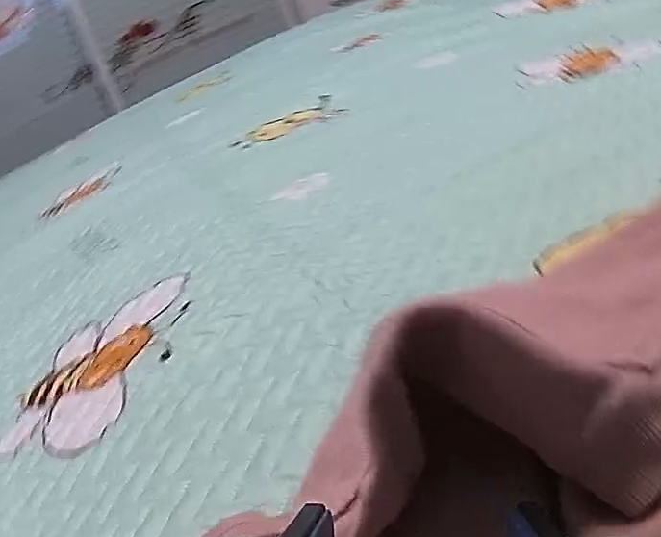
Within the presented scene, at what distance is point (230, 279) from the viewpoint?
0.479 meters

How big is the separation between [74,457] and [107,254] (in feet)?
1.026

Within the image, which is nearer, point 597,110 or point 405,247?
point 405,247

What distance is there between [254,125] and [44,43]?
5.500 ft

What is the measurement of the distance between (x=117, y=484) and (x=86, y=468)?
3.4cm

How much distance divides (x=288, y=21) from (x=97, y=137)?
1.300 metres

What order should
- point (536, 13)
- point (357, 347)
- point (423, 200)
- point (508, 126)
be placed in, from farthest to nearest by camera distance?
point (536, 13) → point (508, 126) → point (423, 200) → point (357, 347)

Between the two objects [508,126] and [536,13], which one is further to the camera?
[536,13]

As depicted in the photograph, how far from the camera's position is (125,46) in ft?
7.478

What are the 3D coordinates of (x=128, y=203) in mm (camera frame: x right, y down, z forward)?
(-226, -75, 778)

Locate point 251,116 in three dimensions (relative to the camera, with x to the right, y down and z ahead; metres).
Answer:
(-0.105, -0.197, 0.917)

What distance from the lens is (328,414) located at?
308mm

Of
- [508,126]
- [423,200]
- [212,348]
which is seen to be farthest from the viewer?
[508,126]

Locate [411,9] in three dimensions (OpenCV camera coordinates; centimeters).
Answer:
(14.3, -49.6, 129.8)

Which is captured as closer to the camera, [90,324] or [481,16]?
[90,324]

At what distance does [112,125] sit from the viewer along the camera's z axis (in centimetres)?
139.4

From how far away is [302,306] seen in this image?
1.330 feet

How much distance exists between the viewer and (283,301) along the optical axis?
0.421 metres

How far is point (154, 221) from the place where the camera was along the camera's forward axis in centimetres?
67.3

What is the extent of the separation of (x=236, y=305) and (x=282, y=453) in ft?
0.532

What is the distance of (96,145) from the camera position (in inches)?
49.15

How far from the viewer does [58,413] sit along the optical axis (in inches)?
16.24

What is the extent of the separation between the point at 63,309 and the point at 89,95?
75.84 inches
